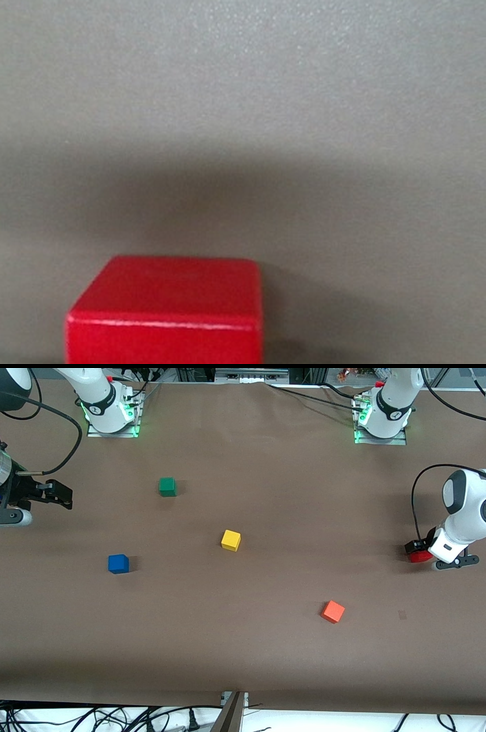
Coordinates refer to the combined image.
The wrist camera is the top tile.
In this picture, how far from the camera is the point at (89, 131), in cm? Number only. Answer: 17.1
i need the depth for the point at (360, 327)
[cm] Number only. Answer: 18.2
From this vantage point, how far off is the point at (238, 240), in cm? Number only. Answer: 17.7
